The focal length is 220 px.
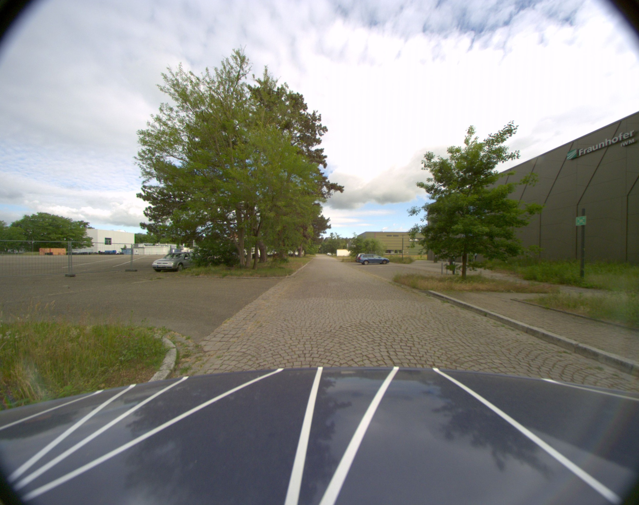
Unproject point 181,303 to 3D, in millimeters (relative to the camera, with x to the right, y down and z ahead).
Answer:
(-4452, 1541, 7165)

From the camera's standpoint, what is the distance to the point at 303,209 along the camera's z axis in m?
13.0

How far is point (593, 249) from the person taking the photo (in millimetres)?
15760

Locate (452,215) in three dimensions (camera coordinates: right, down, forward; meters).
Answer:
(6.43, -1.93, 10.97)

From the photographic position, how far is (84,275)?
14149 millimetres

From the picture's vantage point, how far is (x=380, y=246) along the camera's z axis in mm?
77696

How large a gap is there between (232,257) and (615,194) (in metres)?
26.1

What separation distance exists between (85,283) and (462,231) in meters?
17.4

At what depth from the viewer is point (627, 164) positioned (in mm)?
13988

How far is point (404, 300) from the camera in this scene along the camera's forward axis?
308 inches

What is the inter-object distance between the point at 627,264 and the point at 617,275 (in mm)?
5162

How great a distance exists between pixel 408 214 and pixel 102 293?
13479 mm

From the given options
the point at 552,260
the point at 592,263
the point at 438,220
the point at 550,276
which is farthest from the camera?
the point at 552,260

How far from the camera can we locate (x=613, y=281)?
9.91 m

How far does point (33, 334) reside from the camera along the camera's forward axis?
3.30m

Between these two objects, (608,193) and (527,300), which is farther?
(608,193)

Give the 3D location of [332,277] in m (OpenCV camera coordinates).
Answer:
(0.77, 1.49, 14.92)

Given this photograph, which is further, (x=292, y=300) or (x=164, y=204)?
(x=164, y=204)

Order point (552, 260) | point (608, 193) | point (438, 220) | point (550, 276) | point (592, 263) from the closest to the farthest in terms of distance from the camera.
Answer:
point (438, 220) → point (550, 276) → point (592, 263) → point (608, 193) → point (552, 260)

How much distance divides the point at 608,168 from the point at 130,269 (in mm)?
36392

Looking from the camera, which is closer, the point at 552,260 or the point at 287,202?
the point at 287,202

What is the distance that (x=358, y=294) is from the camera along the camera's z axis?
9047 mm

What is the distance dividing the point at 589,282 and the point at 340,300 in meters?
11.7
